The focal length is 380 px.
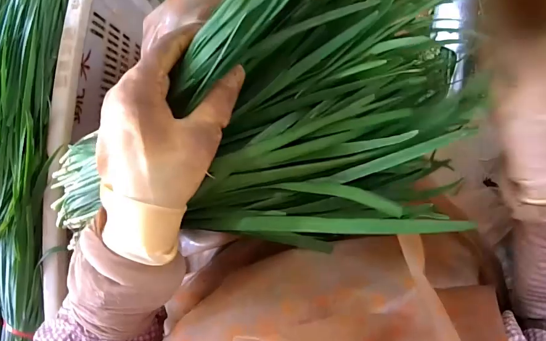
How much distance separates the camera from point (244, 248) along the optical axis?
0.333 m

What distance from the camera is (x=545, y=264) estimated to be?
0.237 metres

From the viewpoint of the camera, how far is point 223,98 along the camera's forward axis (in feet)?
0.755

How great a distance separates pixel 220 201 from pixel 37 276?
27.3 cm

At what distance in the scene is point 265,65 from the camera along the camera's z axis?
0.824ft

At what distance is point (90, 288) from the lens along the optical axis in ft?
0.715

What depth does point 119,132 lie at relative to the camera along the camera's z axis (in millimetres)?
210

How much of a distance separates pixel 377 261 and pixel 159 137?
18.4cm

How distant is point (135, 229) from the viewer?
0.213 metres

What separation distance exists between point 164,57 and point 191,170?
0.232 feet

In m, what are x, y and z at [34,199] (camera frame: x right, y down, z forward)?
(-0.256, 0.035, 0.349)

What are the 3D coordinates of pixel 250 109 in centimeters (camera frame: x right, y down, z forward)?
(-1.5, -3.9, 24.4)

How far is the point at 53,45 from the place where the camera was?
35.5 cm

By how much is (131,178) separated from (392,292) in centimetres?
20.4

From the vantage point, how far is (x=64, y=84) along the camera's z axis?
0.347m

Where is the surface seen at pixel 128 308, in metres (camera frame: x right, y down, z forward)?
(-0.094, 0.093, 0.226)

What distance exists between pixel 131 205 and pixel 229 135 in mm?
82
